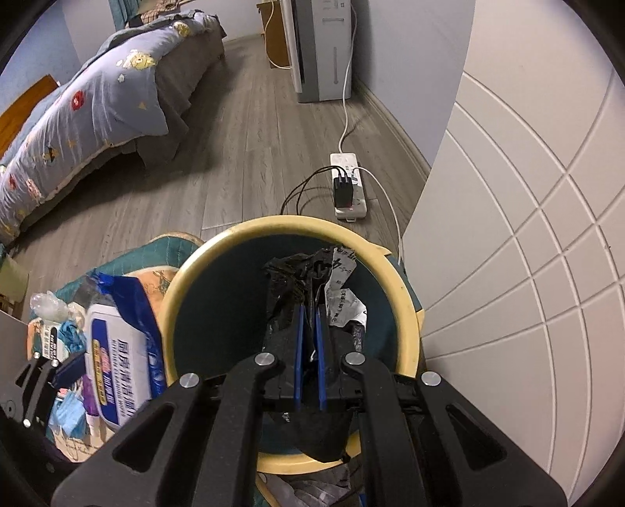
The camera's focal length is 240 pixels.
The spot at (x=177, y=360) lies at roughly 20.6 centimetres from the camera.
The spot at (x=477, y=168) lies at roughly 20.7 centimetres from the camera.
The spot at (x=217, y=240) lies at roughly 25.1 centimetres from the camera.
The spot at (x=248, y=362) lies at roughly 7.5 centimetres from the camera.
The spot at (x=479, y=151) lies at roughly 19.4 centimetres from the camera.
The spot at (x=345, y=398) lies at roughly 6.4 centimetres from the camera.
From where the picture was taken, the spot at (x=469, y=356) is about 25.1 centimetres away.
